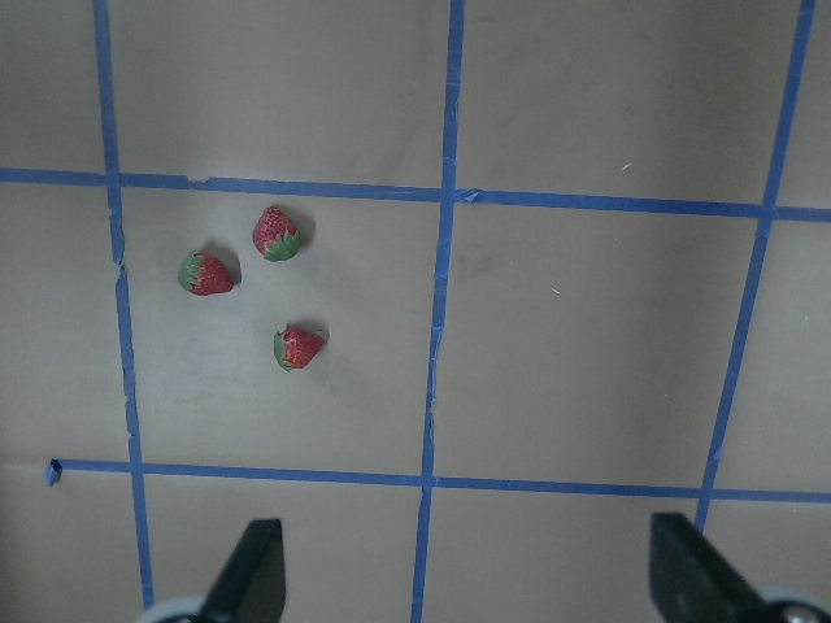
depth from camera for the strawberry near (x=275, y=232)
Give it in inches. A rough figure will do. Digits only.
17

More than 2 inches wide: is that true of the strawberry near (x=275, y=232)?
No.

